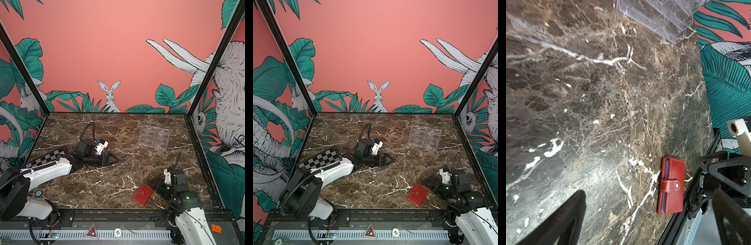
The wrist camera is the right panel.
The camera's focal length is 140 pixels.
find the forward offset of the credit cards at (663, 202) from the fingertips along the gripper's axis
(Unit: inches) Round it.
~5 inches.
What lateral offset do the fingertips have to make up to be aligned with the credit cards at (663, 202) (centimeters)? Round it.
4 centimeters right.
